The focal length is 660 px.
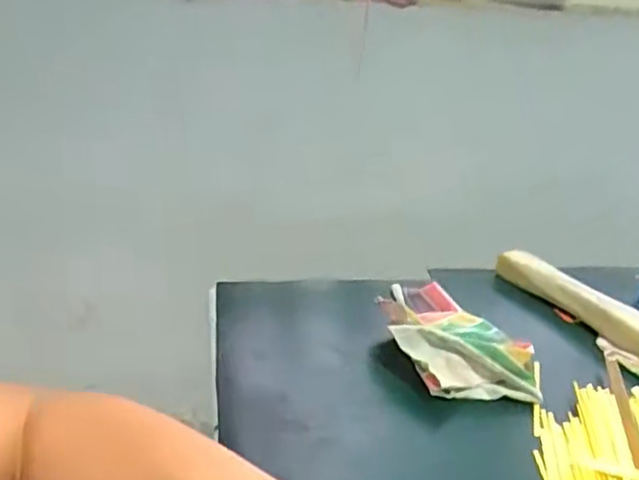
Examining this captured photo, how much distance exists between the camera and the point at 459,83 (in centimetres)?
123.0

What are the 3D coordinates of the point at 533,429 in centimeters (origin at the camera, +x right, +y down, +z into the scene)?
(17.9, 15.8, 55.1)

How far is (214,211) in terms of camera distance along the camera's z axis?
151.0cm

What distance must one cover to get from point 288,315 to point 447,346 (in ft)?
0.553

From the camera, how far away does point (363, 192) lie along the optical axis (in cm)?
145.8

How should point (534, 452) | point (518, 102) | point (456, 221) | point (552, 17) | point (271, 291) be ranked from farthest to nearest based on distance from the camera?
point (456, 221) > point (518, 102) > point (552, 17) > point (271, 291) > point (534, 452)

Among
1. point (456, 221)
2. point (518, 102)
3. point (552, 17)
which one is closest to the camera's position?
point (552, 17)

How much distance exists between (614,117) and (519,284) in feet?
2.862

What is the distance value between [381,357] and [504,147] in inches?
37.20

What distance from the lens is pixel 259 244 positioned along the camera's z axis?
1582 millimetres

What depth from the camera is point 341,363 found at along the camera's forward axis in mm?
619

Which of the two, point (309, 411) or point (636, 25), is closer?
point (309, 411)

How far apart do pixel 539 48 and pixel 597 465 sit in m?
0.903

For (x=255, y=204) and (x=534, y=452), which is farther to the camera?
(x=255, y=204)

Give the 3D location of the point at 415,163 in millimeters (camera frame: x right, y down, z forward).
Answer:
(211, -169, 1452)

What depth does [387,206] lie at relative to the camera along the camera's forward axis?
152.2 cm

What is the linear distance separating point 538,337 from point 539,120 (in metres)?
0.823

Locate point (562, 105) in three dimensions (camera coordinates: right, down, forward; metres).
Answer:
(0.511, -0.284, 1.387)

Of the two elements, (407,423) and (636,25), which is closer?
(407,423)

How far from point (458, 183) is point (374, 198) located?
0.207 m

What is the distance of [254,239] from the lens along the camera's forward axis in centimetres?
157.0

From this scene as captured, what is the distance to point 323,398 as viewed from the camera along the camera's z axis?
0.591 metres

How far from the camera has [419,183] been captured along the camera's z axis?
1.528m
